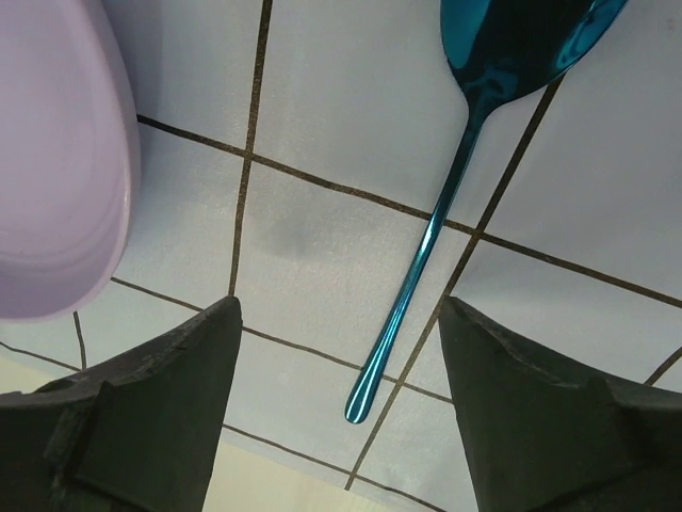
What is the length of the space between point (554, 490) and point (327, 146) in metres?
0.108

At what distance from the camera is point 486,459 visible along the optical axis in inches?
4.03

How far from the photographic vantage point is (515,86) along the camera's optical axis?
0.367 feet

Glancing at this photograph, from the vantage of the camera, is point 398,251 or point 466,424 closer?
point 466,424

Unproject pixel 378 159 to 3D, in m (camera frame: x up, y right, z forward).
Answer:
(0.031, 0.011, 0.134)

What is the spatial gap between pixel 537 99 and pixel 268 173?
87mm

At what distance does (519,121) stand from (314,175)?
6.5 centimetres

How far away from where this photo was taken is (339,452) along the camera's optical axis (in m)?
0.226

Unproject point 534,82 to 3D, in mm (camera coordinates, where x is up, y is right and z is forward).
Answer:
(46, 51, 110)

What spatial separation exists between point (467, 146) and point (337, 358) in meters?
0.109

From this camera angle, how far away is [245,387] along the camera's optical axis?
214 mm

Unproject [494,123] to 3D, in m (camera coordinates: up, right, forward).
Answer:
(0.038, 0.044, 0.120)

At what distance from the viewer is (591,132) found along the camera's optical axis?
11.5 centimetres

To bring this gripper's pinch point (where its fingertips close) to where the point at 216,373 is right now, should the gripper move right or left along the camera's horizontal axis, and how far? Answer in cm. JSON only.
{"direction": "left", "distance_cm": 3.5}

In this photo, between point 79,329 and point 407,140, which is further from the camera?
point 79,329

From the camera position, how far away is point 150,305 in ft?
0.647

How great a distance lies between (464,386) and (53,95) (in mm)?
168

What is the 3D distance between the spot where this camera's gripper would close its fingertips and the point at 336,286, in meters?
0.016

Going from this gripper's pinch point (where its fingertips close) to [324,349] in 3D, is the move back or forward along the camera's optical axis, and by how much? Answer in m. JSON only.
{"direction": "forward", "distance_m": 0.036}

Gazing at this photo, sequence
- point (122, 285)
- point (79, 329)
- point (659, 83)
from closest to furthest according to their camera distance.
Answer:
point (659, 83)
point (122, 285)
point (79, 329)

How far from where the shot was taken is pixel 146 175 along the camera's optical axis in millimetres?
158

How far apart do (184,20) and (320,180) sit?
2.48 inches

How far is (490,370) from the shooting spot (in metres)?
0.099

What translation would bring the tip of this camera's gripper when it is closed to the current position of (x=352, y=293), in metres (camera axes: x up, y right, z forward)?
(0.002, 0.005, 0.016)

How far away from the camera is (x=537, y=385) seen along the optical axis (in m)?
0.076

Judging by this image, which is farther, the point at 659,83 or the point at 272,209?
the point at 272,209

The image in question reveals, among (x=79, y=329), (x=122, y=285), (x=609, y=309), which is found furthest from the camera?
(x=79, y=329)
